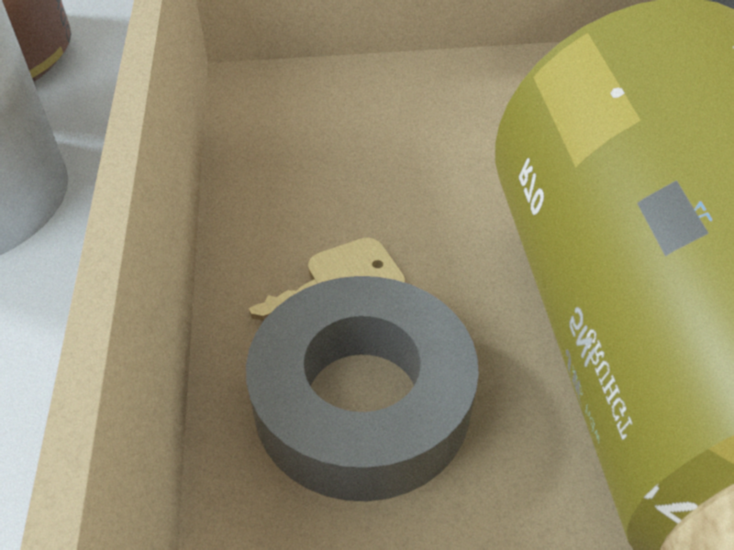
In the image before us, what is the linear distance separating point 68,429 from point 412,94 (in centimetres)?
23.0

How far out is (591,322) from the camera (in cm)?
16.5

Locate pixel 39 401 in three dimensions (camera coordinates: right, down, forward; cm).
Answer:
(-9.7, 3.8, 21.8)

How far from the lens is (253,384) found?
196mm

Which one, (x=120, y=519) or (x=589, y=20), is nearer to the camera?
(x=120, y=519)

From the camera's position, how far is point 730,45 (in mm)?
183

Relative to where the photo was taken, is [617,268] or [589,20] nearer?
[617,268]

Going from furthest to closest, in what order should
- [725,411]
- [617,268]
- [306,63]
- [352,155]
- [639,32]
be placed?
1. [306,63]
2. [352,155]
3. [639,32]
4. [617,268]
5. [725,411]

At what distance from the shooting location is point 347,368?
222 millimetres

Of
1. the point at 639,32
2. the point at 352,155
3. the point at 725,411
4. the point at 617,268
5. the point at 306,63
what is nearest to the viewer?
the point at 725,411

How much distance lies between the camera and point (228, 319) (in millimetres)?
235

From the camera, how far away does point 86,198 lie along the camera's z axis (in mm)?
278

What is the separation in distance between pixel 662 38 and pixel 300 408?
133mm

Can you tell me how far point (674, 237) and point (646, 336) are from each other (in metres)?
0.022

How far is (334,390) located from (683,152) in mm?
114

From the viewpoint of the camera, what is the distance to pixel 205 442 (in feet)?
0.674

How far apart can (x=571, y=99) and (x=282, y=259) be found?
11.0 cm

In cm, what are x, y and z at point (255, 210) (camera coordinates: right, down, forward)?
(-4.1, -2.4, 26.9)

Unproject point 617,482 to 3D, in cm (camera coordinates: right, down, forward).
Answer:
(5.3, 4.4, 15.4)

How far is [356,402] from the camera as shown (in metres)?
0.214

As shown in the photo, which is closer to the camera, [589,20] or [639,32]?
[639,32]

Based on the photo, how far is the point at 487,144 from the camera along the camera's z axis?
0.295m

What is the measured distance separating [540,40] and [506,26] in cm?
2.0
